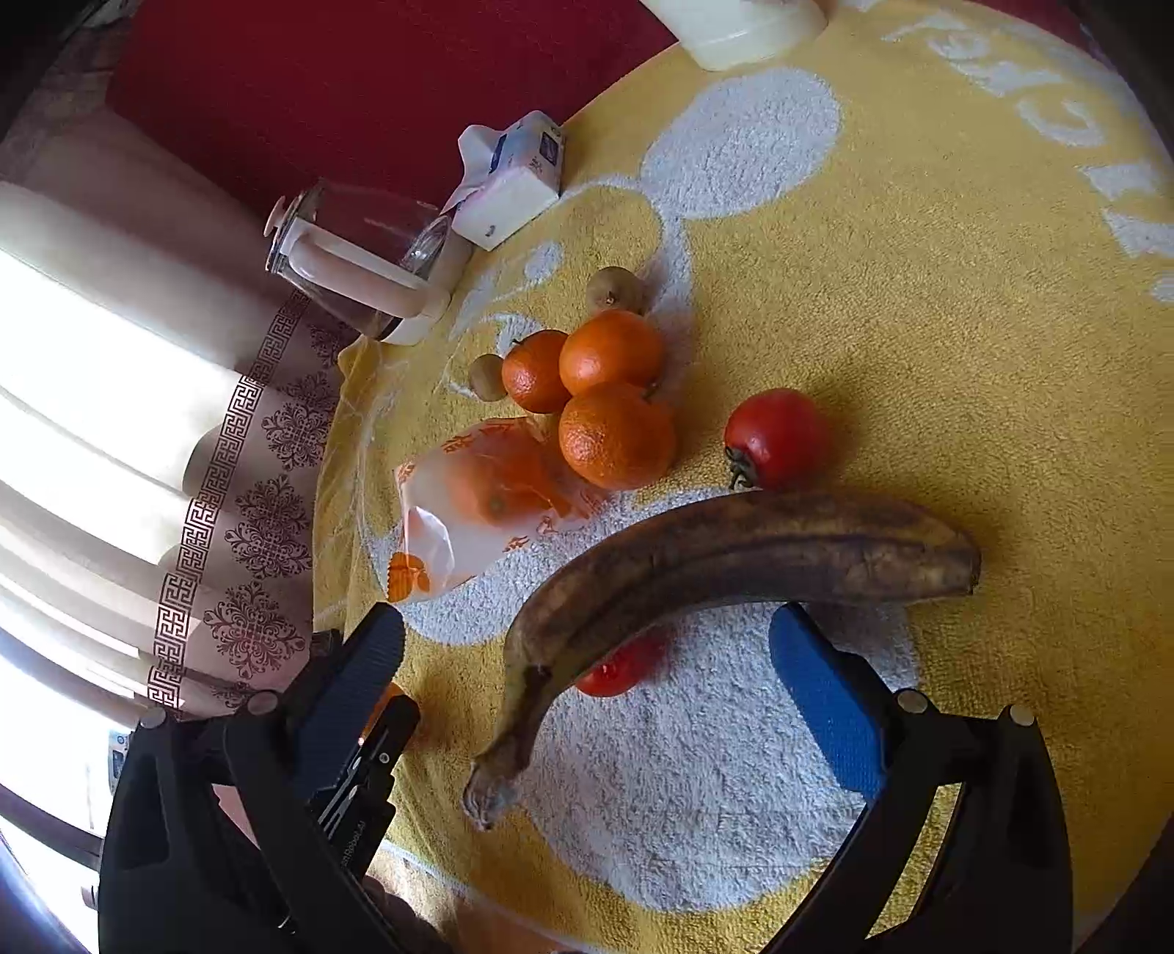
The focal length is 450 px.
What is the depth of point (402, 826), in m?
0.193
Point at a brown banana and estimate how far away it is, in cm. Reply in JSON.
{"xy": [739, 548], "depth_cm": 10.1}
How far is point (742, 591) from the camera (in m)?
0.102
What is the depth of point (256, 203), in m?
0.676
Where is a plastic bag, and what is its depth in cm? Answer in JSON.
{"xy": [495, 488], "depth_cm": 16.4}
